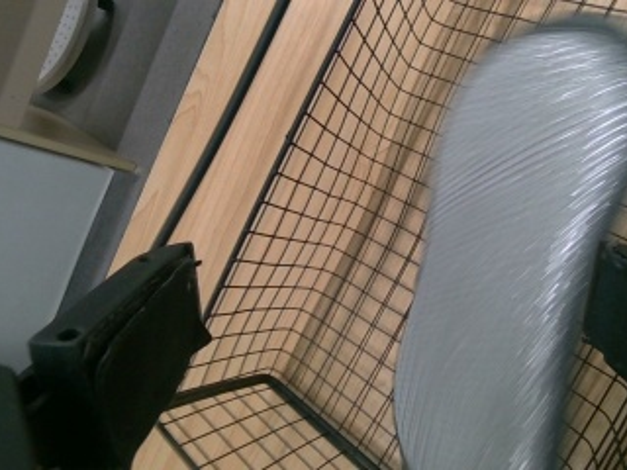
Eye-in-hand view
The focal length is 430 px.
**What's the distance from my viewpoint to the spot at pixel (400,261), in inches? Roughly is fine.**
The spot at pixel (400,261) sits about 9 in away.

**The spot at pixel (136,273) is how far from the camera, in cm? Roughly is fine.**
It's 8 cm away.

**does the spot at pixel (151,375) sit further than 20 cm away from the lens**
No.

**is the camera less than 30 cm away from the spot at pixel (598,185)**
Yes.

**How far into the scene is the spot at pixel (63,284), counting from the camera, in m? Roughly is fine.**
Estimated at 1.32 m.

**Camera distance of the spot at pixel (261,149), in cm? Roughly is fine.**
Roughly 28 cm from the viewpoint.

